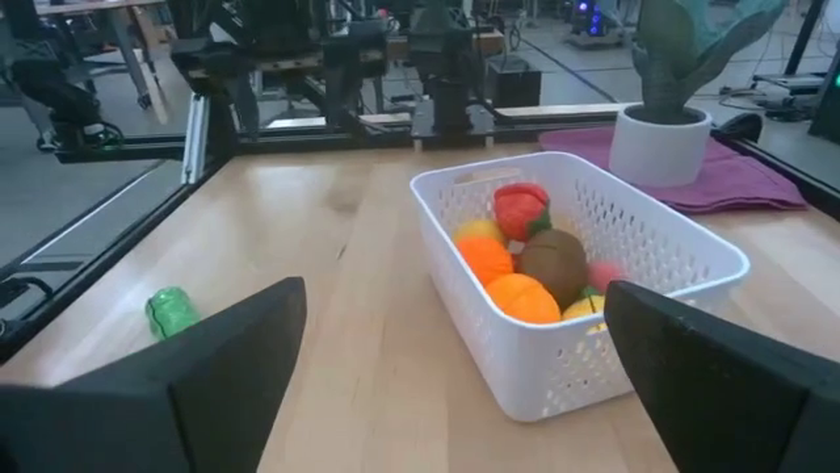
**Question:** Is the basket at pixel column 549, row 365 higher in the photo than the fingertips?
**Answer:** no

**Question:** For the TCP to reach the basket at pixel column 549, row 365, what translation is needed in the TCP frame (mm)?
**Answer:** 56 mm to the right, then 82 mm down, then 83 mm forward

